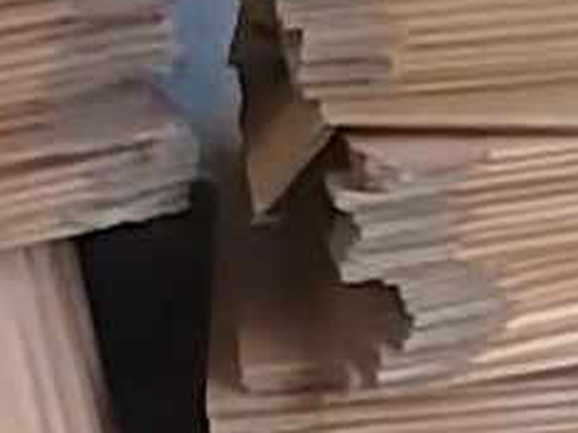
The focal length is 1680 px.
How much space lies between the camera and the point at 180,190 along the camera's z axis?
101.5cm

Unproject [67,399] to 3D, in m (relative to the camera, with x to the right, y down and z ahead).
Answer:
(-0.140, 0.116, 1.069)

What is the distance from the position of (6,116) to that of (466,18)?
0.851ft

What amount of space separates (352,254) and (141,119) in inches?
5.93

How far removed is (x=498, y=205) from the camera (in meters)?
0.913

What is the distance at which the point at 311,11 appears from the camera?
0.911 meters

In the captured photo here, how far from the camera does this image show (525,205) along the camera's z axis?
918 mm

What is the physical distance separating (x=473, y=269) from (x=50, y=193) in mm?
243

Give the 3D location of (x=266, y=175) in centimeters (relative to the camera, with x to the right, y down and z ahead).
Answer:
(-1.3, -2.4, 97.7)

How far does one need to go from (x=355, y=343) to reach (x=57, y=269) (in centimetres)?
22.0

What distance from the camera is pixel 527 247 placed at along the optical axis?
0.932 metres

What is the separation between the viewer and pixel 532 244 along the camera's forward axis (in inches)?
36.75

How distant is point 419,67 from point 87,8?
0.186 meters

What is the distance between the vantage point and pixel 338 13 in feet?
2.975

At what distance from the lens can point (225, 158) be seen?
1.337 meters

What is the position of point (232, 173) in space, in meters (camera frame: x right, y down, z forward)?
(-0.045, -0.034, 1.329)

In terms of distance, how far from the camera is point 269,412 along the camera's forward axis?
1.007 metres
